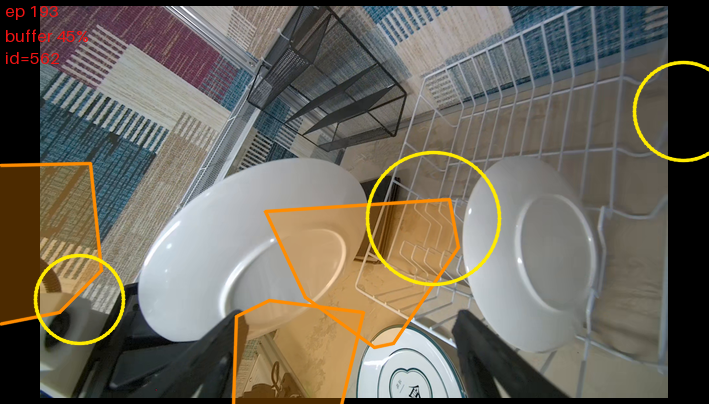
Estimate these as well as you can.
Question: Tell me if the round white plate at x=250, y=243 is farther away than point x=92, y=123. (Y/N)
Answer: N

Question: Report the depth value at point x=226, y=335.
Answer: about 80 mm

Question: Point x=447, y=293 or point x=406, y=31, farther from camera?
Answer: point x=406, y=31

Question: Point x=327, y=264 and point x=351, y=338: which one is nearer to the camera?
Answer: point x=327, y=264

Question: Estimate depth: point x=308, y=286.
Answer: about 196 mm

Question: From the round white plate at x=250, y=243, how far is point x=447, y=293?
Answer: about 357 mm

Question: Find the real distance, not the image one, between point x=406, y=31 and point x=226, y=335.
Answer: about 568 mm

